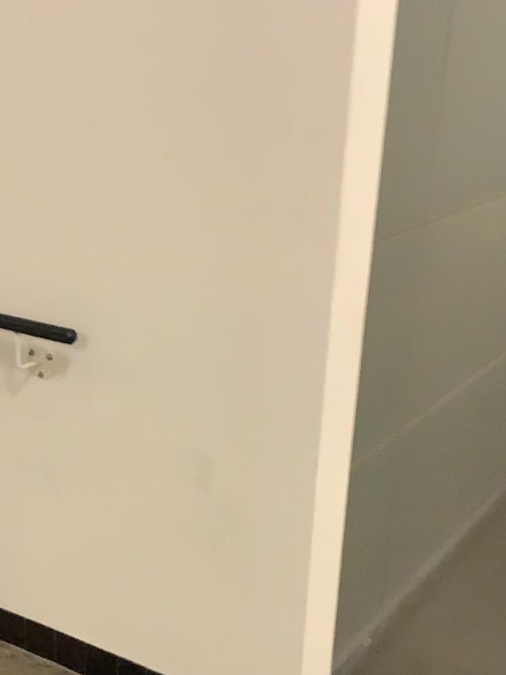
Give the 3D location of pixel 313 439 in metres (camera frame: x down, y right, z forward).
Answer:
(0.20, 0.12, 2.02)

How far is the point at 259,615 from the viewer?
2167 millimetres

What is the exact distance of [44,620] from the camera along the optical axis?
2.51 metres

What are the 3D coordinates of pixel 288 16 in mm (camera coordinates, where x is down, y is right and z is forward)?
(-551, 60, 1880)

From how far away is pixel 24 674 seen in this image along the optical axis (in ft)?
8.07

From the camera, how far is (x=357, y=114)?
6.07 ft

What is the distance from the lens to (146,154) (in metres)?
2.07

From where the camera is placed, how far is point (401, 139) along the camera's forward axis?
2.33 metres

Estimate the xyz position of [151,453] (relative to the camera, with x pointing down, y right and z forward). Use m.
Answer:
(0.25, -0.22, 2.23)

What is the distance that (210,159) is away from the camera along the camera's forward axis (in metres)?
2.01

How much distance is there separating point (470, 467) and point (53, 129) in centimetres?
168

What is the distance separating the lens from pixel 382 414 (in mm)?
2506

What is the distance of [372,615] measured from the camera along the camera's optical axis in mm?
2692
